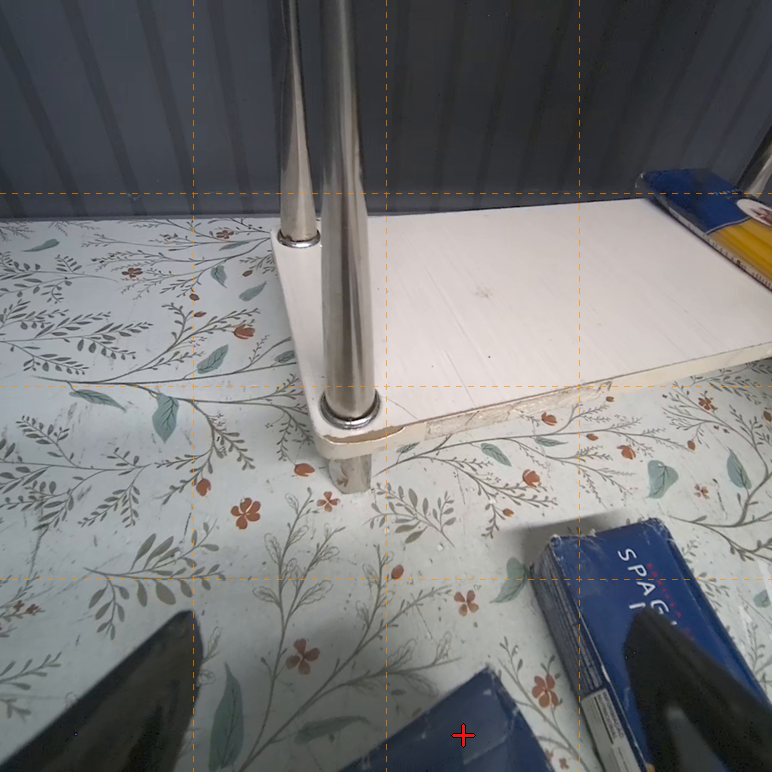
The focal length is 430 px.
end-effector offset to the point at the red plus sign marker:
Right 1.6 centimeters / down 5.7 centimeters / forward 1.0 centimeters
